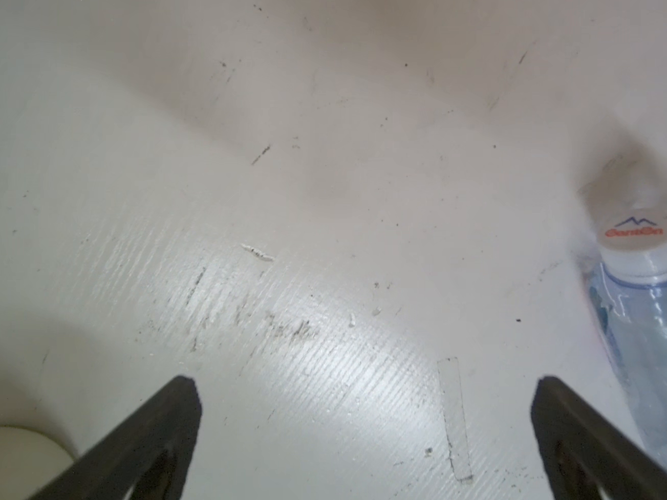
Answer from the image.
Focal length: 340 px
- Say whether the arm needs to shift left or right to align with the white cap.
- Right, no doubt.
- How much reach is still needed along the approach axis to get level with the white cap?
- About 6.2 centimetres.
